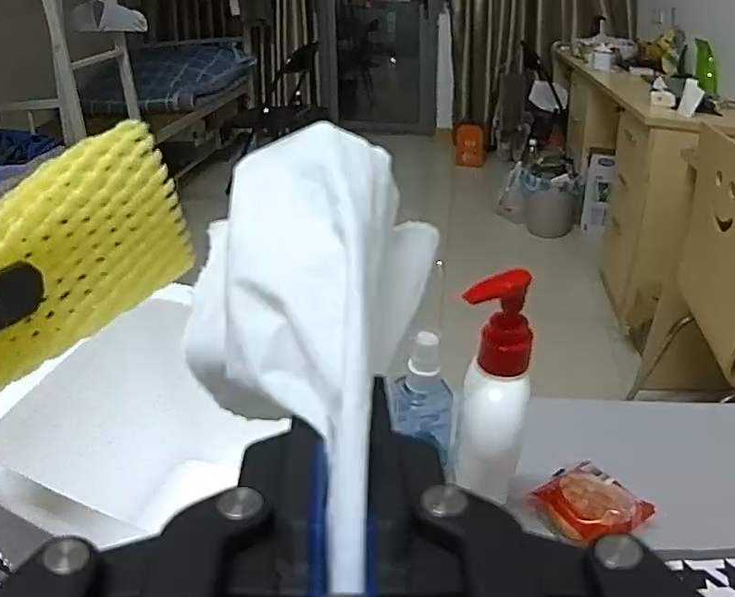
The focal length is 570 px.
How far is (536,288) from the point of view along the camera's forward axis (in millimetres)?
2104

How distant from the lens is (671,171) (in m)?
1.526

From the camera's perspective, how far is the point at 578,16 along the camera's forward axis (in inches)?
122.74

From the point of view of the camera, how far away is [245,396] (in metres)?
0.120

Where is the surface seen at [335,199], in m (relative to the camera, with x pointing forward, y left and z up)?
(0.125, 0.007, 0.022)

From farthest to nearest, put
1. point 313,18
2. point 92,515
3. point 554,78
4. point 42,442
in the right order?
1. point 313,18
2. point 554,78
3. point 42,442
4. point 92,515

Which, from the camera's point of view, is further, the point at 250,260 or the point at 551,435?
the point at 551,435

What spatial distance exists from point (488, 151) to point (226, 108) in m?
1.685

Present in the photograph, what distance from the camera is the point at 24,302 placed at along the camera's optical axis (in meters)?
0.163

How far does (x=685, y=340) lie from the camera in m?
1.321

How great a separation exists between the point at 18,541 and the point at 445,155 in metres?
3.464

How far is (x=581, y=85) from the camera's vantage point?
2.451m

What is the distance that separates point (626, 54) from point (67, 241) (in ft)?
9.464

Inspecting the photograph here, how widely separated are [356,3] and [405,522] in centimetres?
395.8

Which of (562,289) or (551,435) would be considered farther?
(562,289)

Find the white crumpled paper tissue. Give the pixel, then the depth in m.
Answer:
(314, 263), 0.118 m

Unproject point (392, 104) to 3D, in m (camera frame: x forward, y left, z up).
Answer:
(3.811, -0.180, 1.354)

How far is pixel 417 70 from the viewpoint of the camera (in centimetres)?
365.6

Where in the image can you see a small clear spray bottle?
[424, 392]
